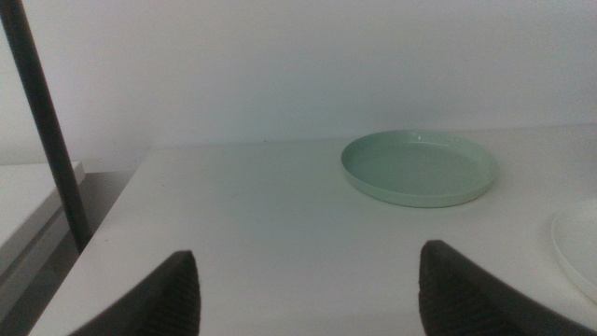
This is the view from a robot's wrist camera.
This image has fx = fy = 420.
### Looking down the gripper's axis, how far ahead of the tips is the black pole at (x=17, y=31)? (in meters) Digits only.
0.27

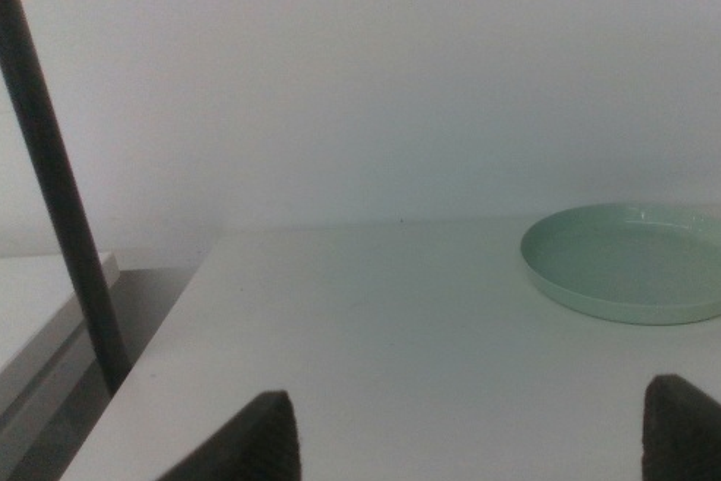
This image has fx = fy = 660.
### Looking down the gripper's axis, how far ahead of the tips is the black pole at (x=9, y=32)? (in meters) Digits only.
0.27

